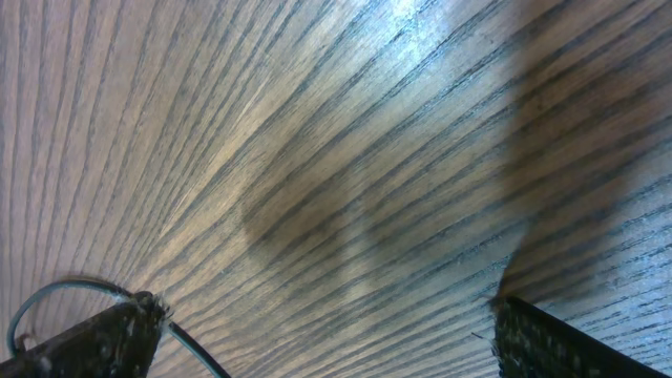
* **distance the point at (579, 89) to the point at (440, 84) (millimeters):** 29
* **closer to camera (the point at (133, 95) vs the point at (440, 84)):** point at (440, 84)
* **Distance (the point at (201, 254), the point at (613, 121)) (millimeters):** 144
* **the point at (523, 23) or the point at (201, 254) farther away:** point at (201, 254)
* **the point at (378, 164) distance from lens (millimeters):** 97
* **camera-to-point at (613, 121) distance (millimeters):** 72
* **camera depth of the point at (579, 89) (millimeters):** 72
